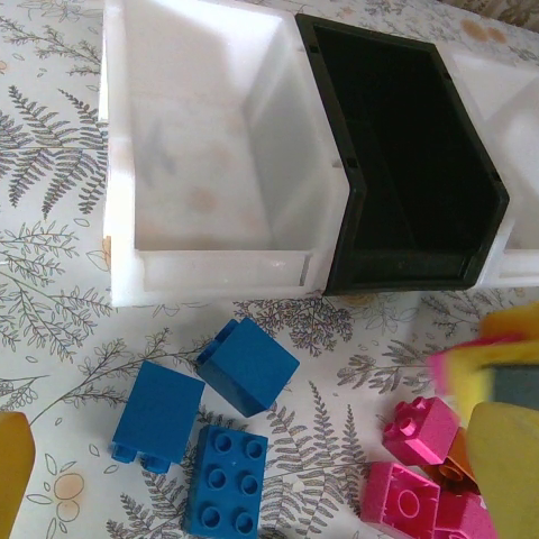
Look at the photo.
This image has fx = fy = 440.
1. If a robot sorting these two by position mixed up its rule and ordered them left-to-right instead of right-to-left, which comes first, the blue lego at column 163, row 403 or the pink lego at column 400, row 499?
the blue lego
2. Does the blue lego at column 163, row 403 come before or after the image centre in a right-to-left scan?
after
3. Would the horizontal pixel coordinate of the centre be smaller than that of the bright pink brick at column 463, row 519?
yes
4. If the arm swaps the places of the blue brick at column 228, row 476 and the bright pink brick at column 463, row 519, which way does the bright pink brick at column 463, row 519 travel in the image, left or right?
left
